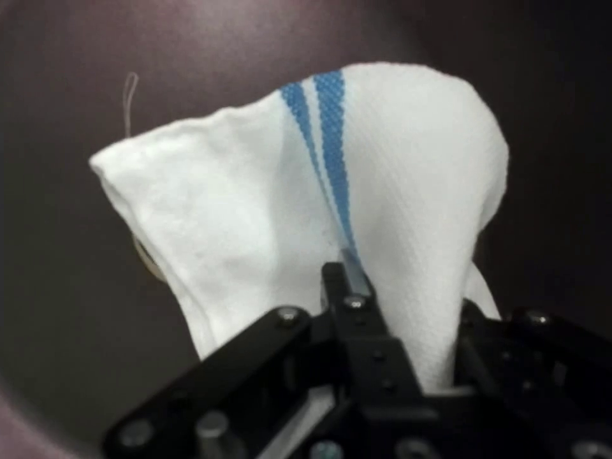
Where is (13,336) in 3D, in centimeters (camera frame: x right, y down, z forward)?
(-12.9, 4.7, 20.2)

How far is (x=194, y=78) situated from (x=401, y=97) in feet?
0.31

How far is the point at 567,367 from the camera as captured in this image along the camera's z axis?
11.3 centimetres

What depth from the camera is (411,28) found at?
0.607ft

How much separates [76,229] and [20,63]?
0.237ft

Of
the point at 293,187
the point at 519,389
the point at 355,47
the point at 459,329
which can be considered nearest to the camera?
the point at 519,389

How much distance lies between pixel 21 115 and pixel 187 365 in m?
0.13

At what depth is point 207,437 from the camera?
8.3 centimetres

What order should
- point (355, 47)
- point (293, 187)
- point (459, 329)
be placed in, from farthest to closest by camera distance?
point (355, 47) > point (293, 187) > point (459, 329)

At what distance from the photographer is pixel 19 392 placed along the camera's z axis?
20.4 centimetres

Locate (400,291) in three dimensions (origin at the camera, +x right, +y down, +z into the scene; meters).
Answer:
(0.025, 0.016, 0.125)

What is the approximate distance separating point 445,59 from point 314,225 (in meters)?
0.08

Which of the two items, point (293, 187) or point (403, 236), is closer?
point (403, 236)

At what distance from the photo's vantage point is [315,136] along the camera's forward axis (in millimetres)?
146

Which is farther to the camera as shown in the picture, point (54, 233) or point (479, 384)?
point (54, 233)

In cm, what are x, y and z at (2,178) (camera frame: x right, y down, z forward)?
(-13.0, -2.2, 19.6)

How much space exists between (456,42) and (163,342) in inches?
6.65

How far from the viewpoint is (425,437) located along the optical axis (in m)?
0.07

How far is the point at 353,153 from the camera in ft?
0.46

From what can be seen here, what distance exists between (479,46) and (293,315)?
12.6 centimetres

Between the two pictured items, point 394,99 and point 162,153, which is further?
point 162,153

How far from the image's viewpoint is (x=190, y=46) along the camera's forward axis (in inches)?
7.41

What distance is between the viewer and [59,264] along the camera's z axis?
19.9cm
